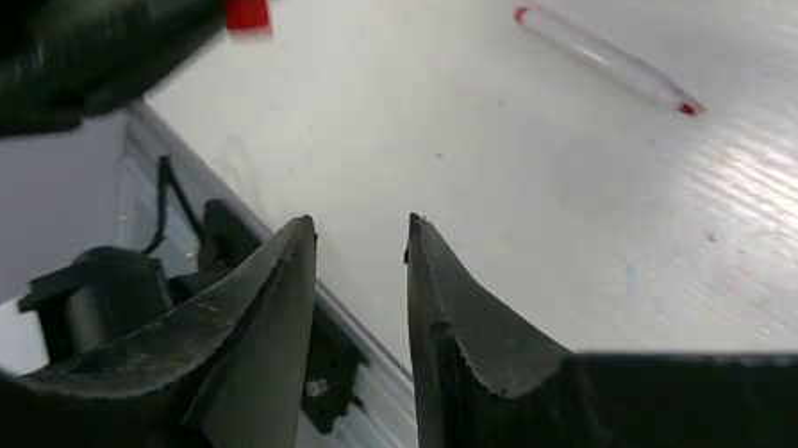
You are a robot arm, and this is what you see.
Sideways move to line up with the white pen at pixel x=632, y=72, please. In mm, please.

Right 100 millimetres.

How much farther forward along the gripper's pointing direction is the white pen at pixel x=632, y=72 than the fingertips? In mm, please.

115 millimetres.

